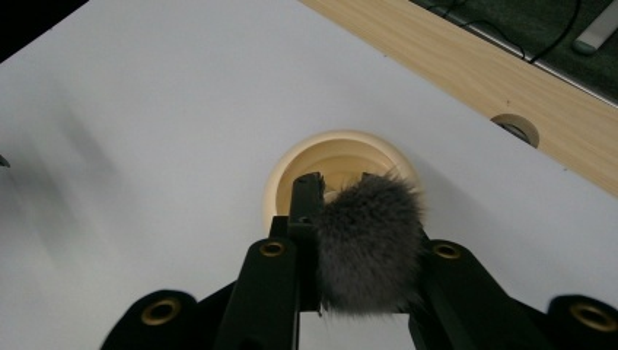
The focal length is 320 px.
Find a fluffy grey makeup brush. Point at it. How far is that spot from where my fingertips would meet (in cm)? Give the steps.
Where the fingertips would meet: at (333, 193), depth ≈ 11.2 cm
Fluffy grey makeup brush: at (368, 222), depth ≈ 7.2 cm
Forward = object depth − fingertip depth = 7.2 − 11.2 = -4.0 cm
Right of the fingertips ≈ 0.5 cm
Down from the fingertips ≈ 0.4 cm
Distance = √(forward² + right² + down²) = √((-4.0)² + 0.5² + 0.4²) = 4.1 cm
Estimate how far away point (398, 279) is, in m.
0.07
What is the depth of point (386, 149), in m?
0.20
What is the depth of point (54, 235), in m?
0.33
